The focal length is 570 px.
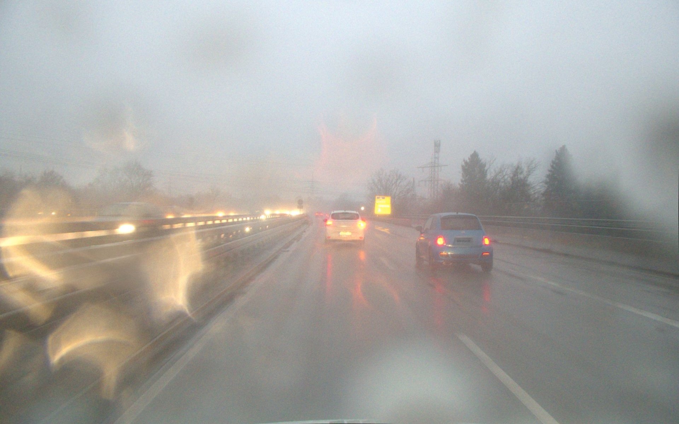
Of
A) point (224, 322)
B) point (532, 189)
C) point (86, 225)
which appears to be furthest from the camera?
point (532, 189)

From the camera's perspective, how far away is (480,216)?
13851 millimetres

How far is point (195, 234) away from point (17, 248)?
924 centimetres

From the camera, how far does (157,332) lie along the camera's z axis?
6.79m

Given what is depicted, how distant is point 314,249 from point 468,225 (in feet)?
33.9

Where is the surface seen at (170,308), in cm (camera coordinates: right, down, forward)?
(-247, 136, 808)

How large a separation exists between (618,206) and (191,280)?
678 inches

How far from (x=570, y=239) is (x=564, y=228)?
5519 millimetres

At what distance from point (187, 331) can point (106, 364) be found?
156 cm

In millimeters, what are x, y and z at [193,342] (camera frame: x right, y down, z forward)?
(-1709, 1440, 6449)

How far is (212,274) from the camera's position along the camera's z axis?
41.4 ft

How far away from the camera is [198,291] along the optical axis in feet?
32.3

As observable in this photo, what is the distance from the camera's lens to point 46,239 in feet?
26.4

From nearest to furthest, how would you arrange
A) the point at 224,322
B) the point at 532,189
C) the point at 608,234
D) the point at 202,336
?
the point at 202,336 < the point at 224,322 < the point at 532,189 < the point at 608,234

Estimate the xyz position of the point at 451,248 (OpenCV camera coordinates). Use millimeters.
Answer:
(2567, 915, 13752)

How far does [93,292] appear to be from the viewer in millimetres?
5681

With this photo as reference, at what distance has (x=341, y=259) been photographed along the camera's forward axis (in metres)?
23.3

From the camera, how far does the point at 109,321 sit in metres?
7.03

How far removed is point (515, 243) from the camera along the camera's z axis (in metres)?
13.7

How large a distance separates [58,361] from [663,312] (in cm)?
845

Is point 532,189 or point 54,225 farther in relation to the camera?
point 532,189

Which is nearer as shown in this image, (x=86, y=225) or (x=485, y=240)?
(x=86, y=225)

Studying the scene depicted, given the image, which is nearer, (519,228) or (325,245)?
(519,228)
